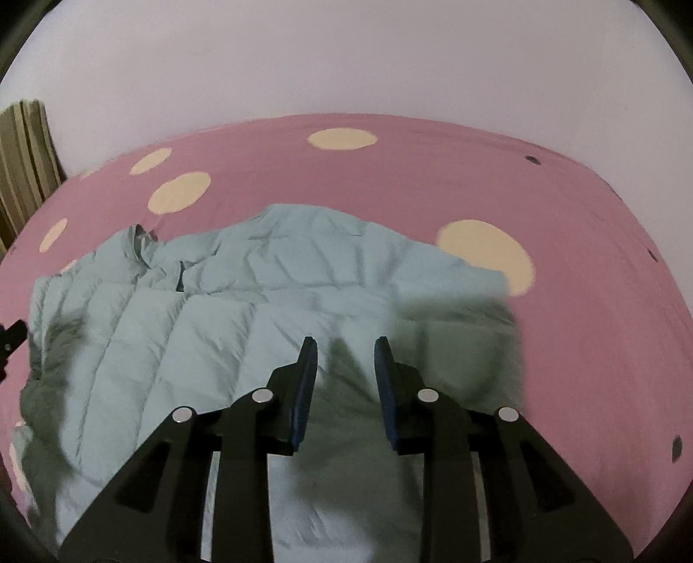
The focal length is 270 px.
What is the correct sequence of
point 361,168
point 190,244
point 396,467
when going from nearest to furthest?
1. point 396,467
2. point 190,244
3. point 361,168

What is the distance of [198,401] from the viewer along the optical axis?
132 millimetres

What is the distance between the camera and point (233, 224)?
0.25 m

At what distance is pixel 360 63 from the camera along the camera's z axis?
385mm

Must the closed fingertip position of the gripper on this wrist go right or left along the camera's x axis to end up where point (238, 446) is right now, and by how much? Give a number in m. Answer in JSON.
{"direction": "left", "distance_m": 0.029}

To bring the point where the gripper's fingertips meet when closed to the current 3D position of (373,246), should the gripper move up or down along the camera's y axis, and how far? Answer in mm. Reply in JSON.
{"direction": "up", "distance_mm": 64}

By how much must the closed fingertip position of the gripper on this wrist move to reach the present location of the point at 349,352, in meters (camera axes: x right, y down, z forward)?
(0.000, 0.006, 0.023)

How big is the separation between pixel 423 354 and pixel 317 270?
9.6cm

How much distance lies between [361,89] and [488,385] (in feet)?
1.74

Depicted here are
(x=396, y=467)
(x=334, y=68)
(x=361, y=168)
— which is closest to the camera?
(x=396, y=467)

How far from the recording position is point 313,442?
120 mm

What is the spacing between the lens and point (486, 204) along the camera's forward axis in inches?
11.02

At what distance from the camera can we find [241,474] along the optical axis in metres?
0.05

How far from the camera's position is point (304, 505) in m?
0.10

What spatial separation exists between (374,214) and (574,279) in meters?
0.23

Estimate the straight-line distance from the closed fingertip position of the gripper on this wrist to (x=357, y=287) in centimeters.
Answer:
6.7

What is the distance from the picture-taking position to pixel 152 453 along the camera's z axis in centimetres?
4.7

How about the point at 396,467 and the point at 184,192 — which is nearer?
the point at 396,467

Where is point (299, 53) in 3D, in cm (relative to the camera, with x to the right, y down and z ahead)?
(-8.9, -43.3, 36.7)

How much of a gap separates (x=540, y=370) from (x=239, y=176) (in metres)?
0.39

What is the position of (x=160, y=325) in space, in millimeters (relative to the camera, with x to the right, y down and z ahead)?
(-140, 34, 163)

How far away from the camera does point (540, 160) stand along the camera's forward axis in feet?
1.30

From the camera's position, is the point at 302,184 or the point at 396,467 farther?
the point at 302,184

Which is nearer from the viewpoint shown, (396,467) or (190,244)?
(396,467)

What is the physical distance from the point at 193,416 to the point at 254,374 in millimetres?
83

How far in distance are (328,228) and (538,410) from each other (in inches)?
8.68

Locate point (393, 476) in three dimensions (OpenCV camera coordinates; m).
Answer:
(0.023, 0.098, 0.107)
